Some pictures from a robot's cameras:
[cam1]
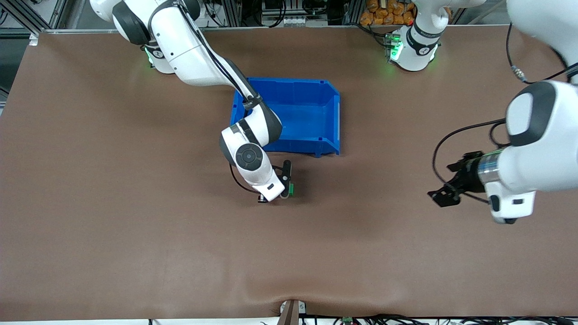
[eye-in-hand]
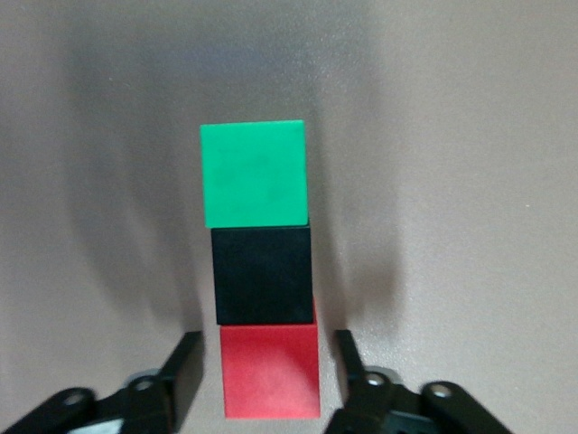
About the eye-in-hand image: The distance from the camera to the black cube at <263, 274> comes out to 11.4 cm.
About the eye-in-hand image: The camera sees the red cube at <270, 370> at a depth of 11.7 cm.
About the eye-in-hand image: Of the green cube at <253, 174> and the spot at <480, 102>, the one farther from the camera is the spot at <480, 102>.
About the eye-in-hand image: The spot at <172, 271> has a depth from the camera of 15.6 cm.
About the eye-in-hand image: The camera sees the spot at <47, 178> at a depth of 15.4 cm.
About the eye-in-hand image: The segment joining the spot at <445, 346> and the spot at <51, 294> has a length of 18.0 cm.
